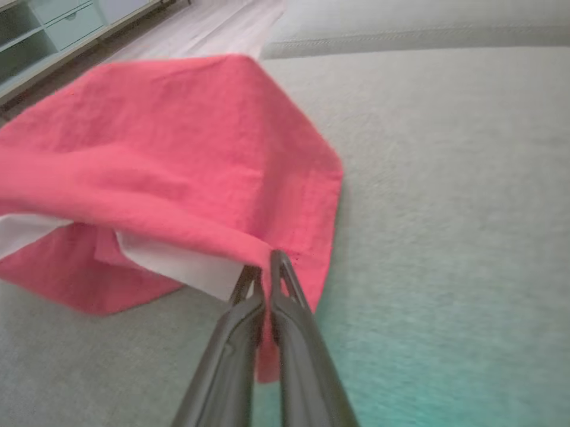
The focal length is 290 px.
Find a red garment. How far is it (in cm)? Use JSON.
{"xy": [170, 153], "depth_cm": 13.3}
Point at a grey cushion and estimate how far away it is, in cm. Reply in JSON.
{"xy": [323, 27], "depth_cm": 47.0}
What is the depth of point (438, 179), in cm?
15.6
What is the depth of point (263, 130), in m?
0.128
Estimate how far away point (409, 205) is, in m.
0.151
